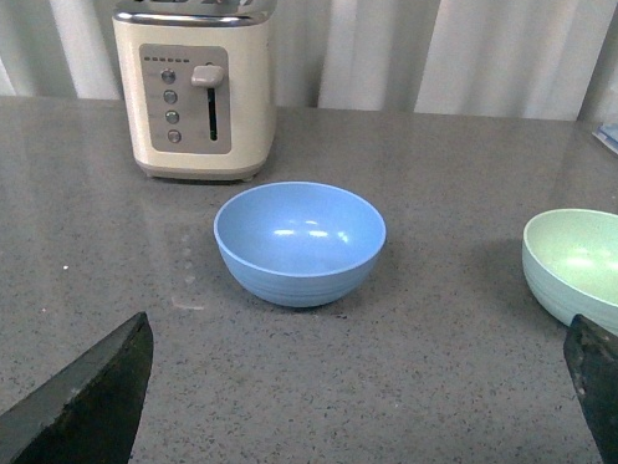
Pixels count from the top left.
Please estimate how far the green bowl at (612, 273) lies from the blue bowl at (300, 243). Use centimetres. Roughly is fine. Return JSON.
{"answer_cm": 26}
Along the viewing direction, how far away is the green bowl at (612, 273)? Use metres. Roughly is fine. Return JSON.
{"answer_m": 0.41}
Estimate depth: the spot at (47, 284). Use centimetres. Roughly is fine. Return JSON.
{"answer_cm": 40}
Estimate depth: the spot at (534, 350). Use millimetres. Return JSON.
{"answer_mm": 354}
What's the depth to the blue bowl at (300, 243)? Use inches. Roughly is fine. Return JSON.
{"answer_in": 17}
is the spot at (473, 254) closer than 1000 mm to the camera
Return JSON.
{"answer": true}
